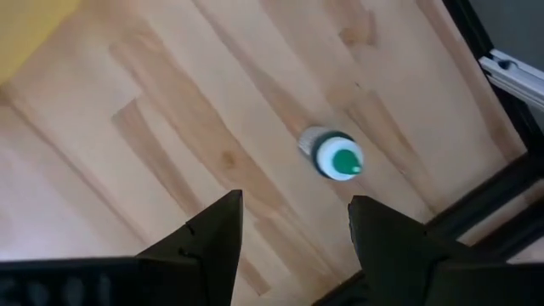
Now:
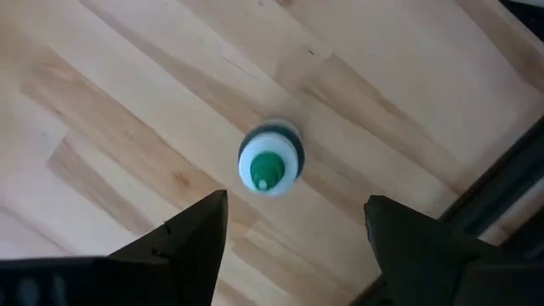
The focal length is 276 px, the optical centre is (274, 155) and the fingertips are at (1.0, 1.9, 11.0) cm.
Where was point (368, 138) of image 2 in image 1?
[382, 158]
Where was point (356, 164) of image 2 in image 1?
[368, 176]
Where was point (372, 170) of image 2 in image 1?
[379, 183]
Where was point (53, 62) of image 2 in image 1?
[146, 32]
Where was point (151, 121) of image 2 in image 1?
[217, 104]
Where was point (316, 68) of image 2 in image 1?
[358, 97]
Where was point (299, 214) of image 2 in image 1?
[316, 206]
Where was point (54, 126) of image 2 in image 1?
[129, 86]
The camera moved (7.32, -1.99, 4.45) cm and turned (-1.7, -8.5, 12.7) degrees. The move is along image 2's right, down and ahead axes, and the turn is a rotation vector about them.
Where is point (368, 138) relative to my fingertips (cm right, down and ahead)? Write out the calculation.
Same point in image 1: (382, 158)
Lens distortion: small
With the camera's turn undone = (382, 158) rotated by (1.7, 8.5, -12.7) degrees = (429, 119)
Parallax in x = 429 - 368 = 61 px
Pixels from centre = 429 - 274 = 155 px
Depth = (focal length * move right - pixels from centre * move ahead) / parallax = (276 * 7.32 - 155 * 4.45) / 61 = (2020.32 - 689.75) / 61 = 1330.57 / 61 = 21.8 cm
Right of the camera = (x - centre x) * depth / focal length = (368 - 274) * 21.8 / 276 = 7.4 cm
Down from the camera = (y - centre y) * depth / focal length = (138 - 155) * 21.8 / 276 = -1.3 cm
From the fingertips = (right, down, depth) - fingertips = (7.4, -1.3, 21.8) - (1.0, 1.9, 11.0) = (6.4, -3.2, 10.8) cm
Would the fingertips close on that exact spot? no
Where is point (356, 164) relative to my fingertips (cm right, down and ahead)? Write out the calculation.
Same point in image 1: (368, 176)
Lens distortion: small
With the camera's turn undone = (368, 176) rotated by (1.7, 8.5, -12.7) degrees = (418, 142)
Parallax in x = 418 - 356 = 62 px
Pixels from centre = 418 - 274 = 144 px
Depth = (focal length * move right - pixels from centre * move ahead) / parallax = (276 * 7.32 - 144 * 4.45) / 62 = (2020.32 - 640.8) / 62 = 1379.52 / 62 = 22.3 cm
Right of the camera = (x - centre x) * depth / focal length = (356 - 274) * 22.3 / 276 = 6.6 cm
Down from the camera = (y - centre y) * depth / focal length = (164 - 155) * 22.3 / 276 = 0.7 cm
From the fingertips = (right, down, depth) - fingertips = (6.6, 0.7, 22.3) - (1.0, 1.9, 11.0) = (5.6, -1.2, 11.3) cm
Would the fingertips close on that exact spot? no
